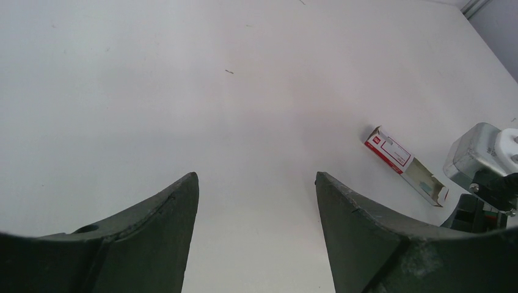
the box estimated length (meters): 0.141
